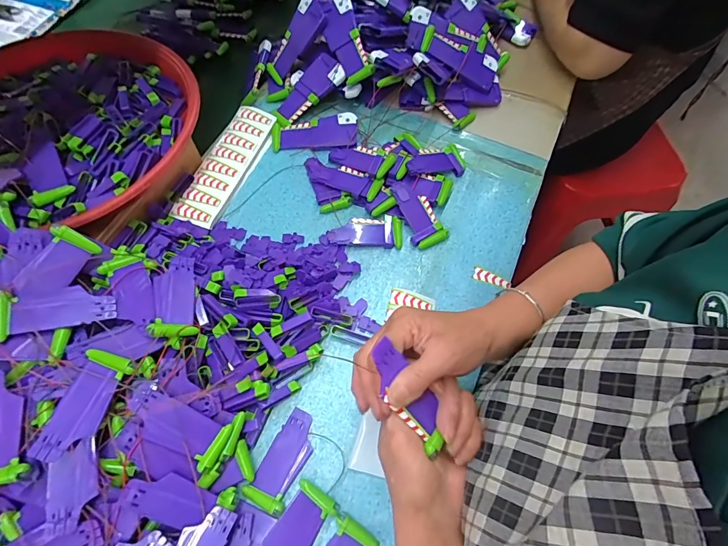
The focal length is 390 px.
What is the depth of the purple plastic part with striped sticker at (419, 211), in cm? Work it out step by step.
Edge pixels: (395, 183), (434, 245)
True size ≈ 9.3 cm
Apparent size = sqrt((434 - 395)^2 + (245 - 183)^2) = 73 px
Depth = focal length * true size / apparent size = 390 * 9.3 / 73 = 49.7 cm
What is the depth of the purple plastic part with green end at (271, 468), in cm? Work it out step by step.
Edge pixels: (311, 417), (250, 504)
True size ≈ 10.3 cm
Apparent size = sqrt((311 - 250)^2 + (504 - 417)^2) = 106 px
Depth = focal length * true size / apparent size = 390 * 10.3 / 106 = 37.9 cm
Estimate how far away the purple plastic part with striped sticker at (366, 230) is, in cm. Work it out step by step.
Edge pixels: (320, 237), (402, 243)
True size ≈ 10.1 cm
Apparent size = sqrt((402 - 320)^2 + (243 - 237)^2) = 82 px
Depth = focal length * true size / apparent size = 390 * 10.1 / 82 = 48.0 cm
